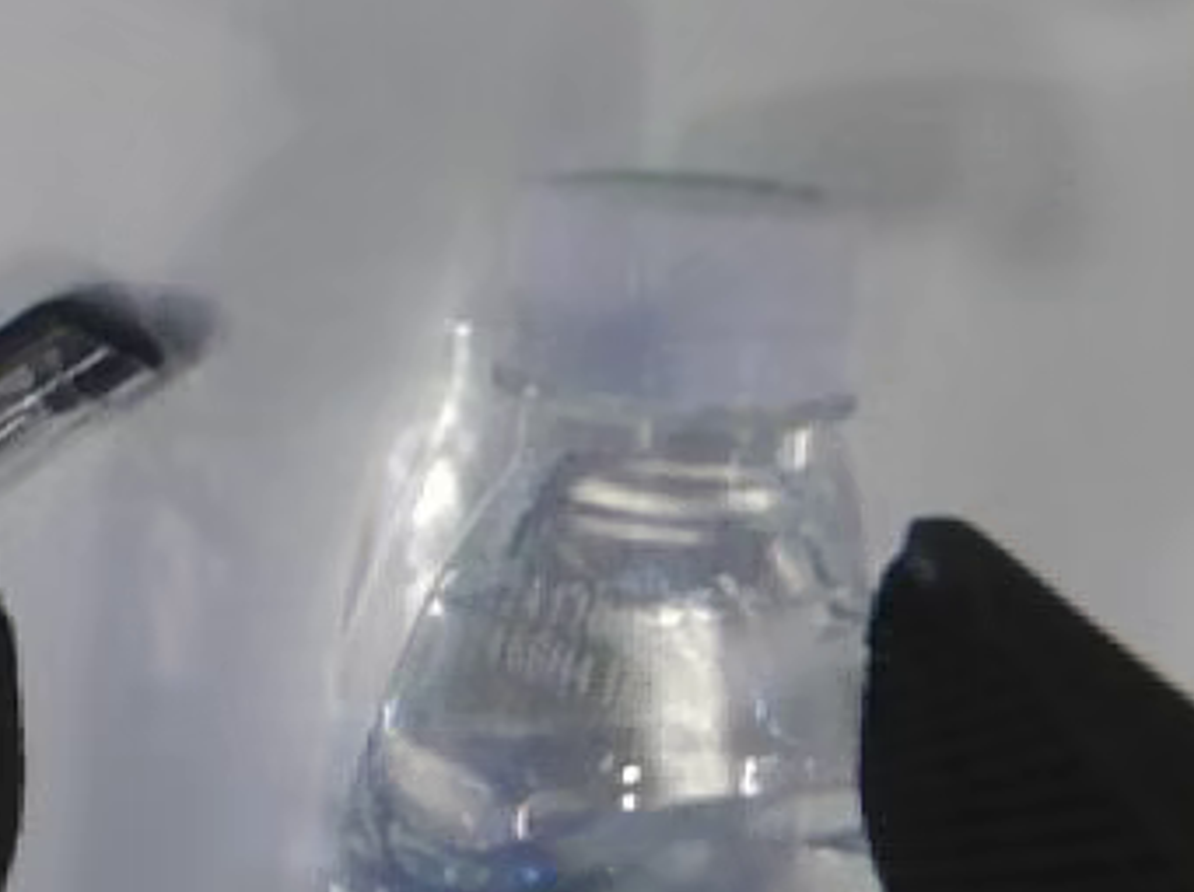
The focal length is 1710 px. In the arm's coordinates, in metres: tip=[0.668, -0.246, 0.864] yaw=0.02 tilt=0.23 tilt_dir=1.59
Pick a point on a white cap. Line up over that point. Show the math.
White cap: pixel (649, 288)
Going straight down, the gripper lands at: (426, 324)
Gap right in the image ≈ 0.019 m
Gap up in the image ≈ 0.014 m
Image right, in the arm's axes = (cos(yaw), sin(yaw)) = (cos(0.02), sin(0.02)) = (1.000, 0.020)
Image up, in the arm's axes = (-sin(yaw), cos(yaw)) = (-0.020, 1.000)
Move = gap right × image right + gap up × image up = 0.019 × (1.000, 0.020) + 0.014 × (-0.020, 1.000) = (0.019, 0.014) m
Goal = tip + move = (0.668, -0.246) + (0.019, 0.014) = (0.687, -0.232) m
Length of the move = √(0.019² + 0.014²) = 0.024 m
Lined up before the move (within 0.02 m)? 0.024 ≥ 0.02, so no
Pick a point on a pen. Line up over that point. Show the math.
Pen: pixel (75, 358)
Going straight down, the gripper lands at: (426, 324)
Gap right in the image ≈ -0.037 m
Gap up in the image ≈ -0.001 m
Image right, in the arm's axes = (cos(yaw), sin(yaw)) = (cos(0.02), sin(0.02)) = (1.000, 0.020)
Image up, in the arm's axes = (-sin(yaw), cos(yaw)) = (-0.020, 1.000)
Move = gap right × image right + gap up × image up = -0.037 × (1.000, 0.020) + (-0.001) × (-0.020, 1.000) = (-0.037, -0.002) m
Goal = tip + move = (0.668, -0.246) + (-0.037, -0.002) = (0.631, -0.248) m
Length of the move = √((-0.037)² + (-0.002)²) = 0.037 m
Lined up before the move (within 0.02 m)? 0.037 ≥ 0.02, so no
